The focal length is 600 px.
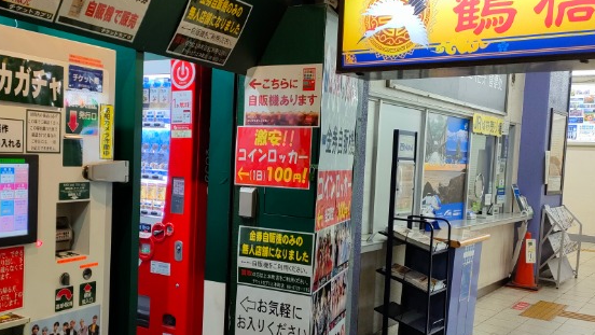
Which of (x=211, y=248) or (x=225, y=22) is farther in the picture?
(x=211, y=248)

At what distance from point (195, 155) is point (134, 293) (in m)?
1.37

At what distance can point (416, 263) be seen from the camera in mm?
5293

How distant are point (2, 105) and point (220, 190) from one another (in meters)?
1.85

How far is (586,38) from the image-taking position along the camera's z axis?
263 centimetres

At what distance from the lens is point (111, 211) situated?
266 centimetres

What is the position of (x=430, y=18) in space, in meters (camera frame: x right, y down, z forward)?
(0.63, -0.71, 2.95)

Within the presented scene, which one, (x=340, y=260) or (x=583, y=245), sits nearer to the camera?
(x=340, y=260)

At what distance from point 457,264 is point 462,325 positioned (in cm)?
69

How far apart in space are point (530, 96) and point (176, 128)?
21.8 feet

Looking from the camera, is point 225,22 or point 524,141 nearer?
point 225,22

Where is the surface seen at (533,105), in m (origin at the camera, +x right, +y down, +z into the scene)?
(3.43, -0.90, 9.07)

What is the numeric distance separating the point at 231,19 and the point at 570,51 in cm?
162

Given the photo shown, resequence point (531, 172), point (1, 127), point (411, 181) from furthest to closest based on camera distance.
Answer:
point (531, 172), point (411, 181), point (1, 127)

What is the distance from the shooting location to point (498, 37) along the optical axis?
9.17 feet

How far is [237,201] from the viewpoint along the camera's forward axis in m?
3.63

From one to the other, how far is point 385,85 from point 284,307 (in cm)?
255

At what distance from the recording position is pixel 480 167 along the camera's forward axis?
816cm

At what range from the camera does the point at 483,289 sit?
797cm

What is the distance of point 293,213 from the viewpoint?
3476 millimetres

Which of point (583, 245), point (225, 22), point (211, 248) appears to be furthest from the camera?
point (583, 245)

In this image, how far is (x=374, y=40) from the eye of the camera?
311cm

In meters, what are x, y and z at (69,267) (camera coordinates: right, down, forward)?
(-0.95, 0.42, 2.41)
